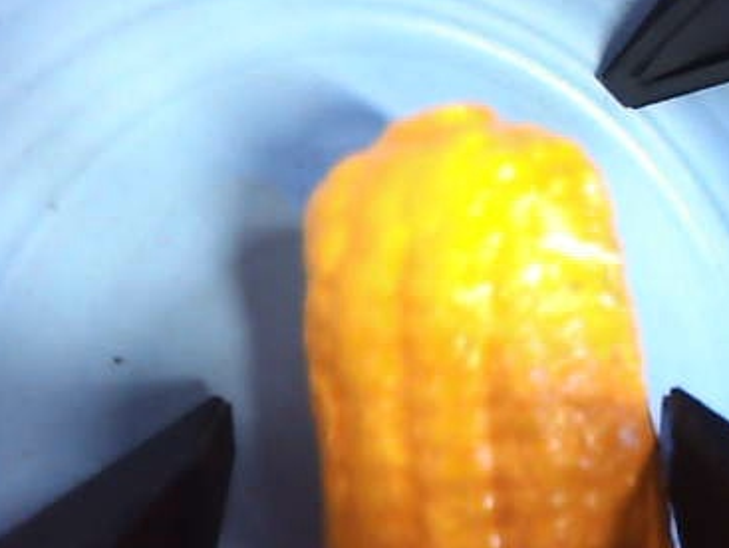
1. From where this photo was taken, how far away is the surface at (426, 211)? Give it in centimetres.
11.5
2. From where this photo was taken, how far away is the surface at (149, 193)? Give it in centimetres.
15.1
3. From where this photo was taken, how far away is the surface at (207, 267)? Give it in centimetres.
15.3
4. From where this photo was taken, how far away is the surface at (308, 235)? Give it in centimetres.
12.9
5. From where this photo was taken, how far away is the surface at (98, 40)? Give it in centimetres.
13.9
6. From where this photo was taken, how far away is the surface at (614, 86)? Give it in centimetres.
17.4
